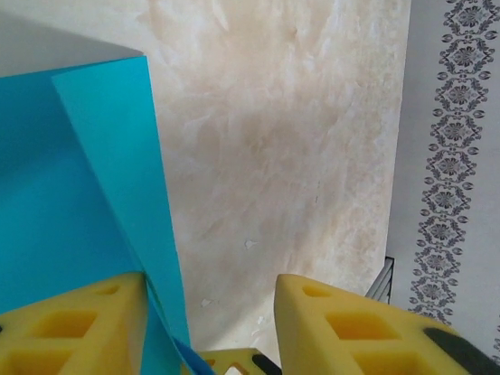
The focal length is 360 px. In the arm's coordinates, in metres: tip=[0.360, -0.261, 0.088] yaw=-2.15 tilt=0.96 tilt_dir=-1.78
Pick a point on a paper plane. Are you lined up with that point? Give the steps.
Paper plane: pixel (33, 212)
Going straight down, the gripper lands at: (64, 232)
Offset right in the picture: about -0.010 m
Offset up in the picture: about 0.010 m
Picture right, in the arm's axes = (cos(yaw), sin(yaw)) = (cos(-2.15), sin(-2.15)) = (-0.547, -0.837)
Picture up, in the arm's axes = (-sin(yaw), cos(yaw)) = (0.837, -0.547)
Move = offset right * picture right + offset up * picture up = -0.010 * (-0.547, -0.837) + 0.010 * (0.837, -0.547) = (0.014, 0.003) m
Goal = tip + move = (0.360, -0.261) + (0.014, 0.003) = (0.374, -0.258) m
Distance to move = sqrt(0.014^2 + 0.003^2) = 0.014 m
Lined up (within 0.02 m)? 0.014 < 0.02, so yes
